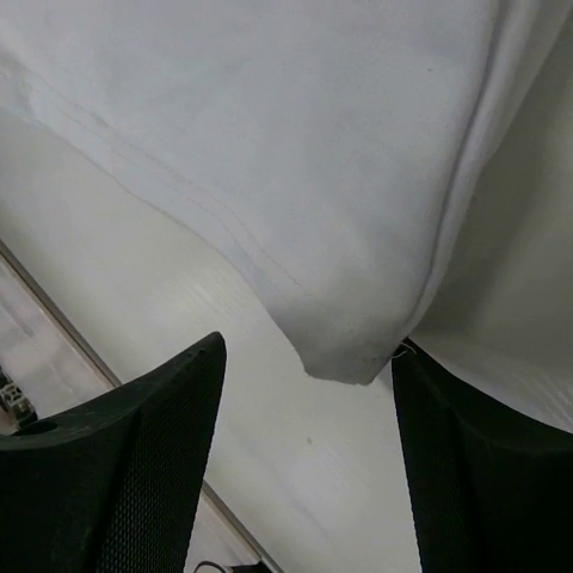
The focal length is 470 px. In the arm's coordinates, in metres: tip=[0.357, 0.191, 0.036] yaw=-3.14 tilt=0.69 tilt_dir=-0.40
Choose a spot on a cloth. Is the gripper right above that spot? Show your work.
Cloth: pixel (319, 136)
Going straight down, the gripper lands at: (346, 309)
Offset right in the image: about -0.002 m
Offset up in the image: about 0.063 m
Image right, in the arm's axes = (cos(yaw), sin(yaw)) = (cos(-3.14), sin(-3.14)) = (-1.000, -0.002)
Image up, in the arm's axes = (-sin(yaw), cos(yaw)) = (0.002, -1.000)
Move = offset right * image right + offset up * image up = -0.002 * (-1.000, -0.002) + 0.063 * (0.002, -1.000) = (0.002, -0.063) m
New position = tip + move = (0.357, 0.191) + (0.002, -0.063) = (0.359, 0.128) m
Distance to move = sqrt(0.002^2 + (-0.063)^2) = 0.063 m
Lined up (within 0.02 m)? 0.063 >= 0.02, so no
